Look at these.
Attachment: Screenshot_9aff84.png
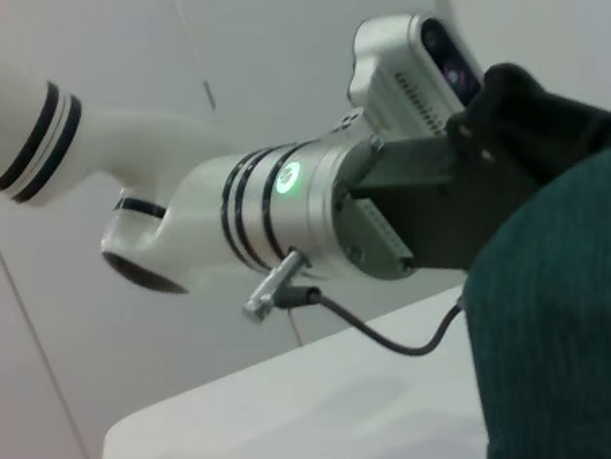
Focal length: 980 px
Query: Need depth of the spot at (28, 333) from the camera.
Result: 1.49 m
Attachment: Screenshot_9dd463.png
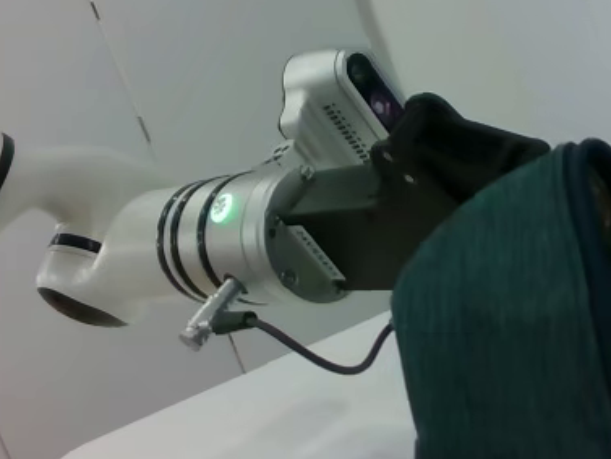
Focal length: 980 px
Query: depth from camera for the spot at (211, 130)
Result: 1.43 m
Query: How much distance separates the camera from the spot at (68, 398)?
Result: 1.49 m
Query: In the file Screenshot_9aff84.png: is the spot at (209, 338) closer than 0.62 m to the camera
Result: No
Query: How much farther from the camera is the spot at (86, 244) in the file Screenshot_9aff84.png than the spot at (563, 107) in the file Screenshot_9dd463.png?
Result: 0.51 m
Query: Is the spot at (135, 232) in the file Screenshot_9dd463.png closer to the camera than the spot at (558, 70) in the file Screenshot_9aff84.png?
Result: Yes
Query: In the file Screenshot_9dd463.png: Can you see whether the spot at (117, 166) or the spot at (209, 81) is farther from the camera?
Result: The spot at (209, 81)
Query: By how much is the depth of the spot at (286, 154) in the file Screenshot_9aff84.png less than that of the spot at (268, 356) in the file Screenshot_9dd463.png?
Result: 1.06 m
